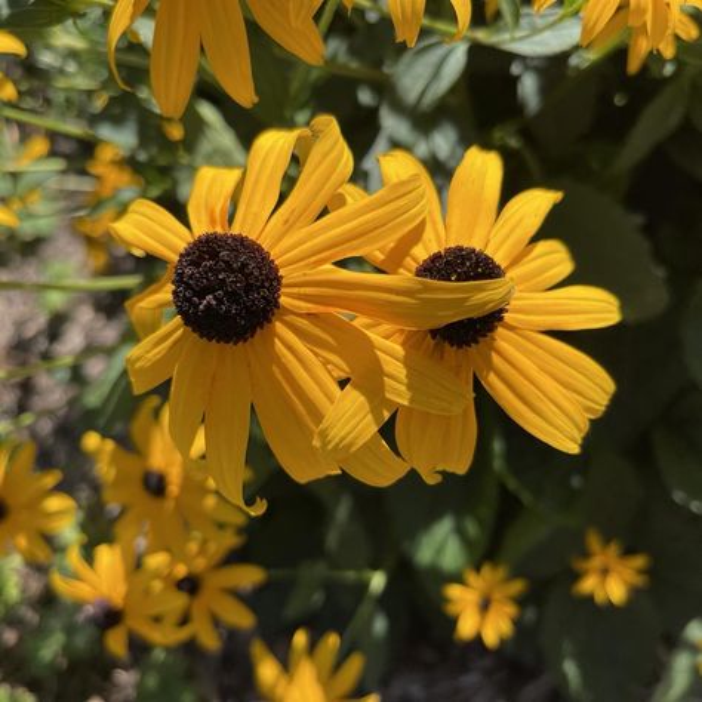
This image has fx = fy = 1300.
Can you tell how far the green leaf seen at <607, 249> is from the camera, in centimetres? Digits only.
27.4

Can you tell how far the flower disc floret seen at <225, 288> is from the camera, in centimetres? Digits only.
19.2

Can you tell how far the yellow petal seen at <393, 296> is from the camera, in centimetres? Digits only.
19.1

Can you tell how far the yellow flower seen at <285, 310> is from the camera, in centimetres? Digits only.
20.0

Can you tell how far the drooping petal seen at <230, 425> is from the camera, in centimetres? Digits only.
20.0

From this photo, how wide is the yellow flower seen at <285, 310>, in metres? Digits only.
0.056

